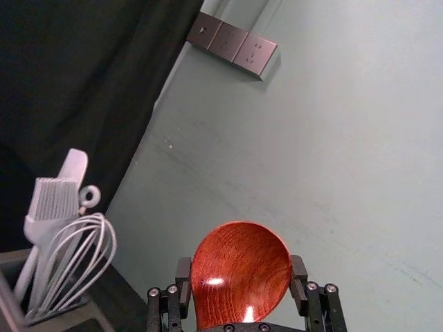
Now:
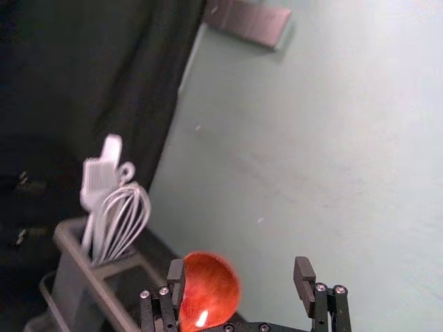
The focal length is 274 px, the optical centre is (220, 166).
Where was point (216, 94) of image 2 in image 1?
[193, 114]
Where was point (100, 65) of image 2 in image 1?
[70, 67]
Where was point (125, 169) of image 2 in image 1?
[89, 193]
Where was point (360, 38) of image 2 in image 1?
[342, 79]
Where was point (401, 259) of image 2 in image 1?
[370, 304]
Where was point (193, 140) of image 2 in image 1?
[163, 160]
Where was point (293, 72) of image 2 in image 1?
[275, 103]
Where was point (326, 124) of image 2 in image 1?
[304, 159]
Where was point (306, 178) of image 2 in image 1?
[279, 212]
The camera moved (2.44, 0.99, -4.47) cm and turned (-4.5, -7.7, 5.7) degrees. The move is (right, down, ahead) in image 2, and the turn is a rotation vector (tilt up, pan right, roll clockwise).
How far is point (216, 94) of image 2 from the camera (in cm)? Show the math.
Same point in image 1: (193, 114)
Lens distortion: small
Without the rotation = (193, 114) rotated by (4.5, 7.7, -5.7) degrees = (224, 93)
Disparity in x = 224 - 216 = 8 px, too small to triangulate
Depth by eye: about 83.6 cm
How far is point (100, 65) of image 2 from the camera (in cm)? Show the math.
Same point in image 1: (70, 67)
Lens distortion: small
Without the rotation = (70, 67) rotated by (4.5, 7.7, -5.7) degrees = (102, 62)
Disparity in y = 62 - 65 = -3 px, too small to triangulate
Depth by eye: about 75.7 cm
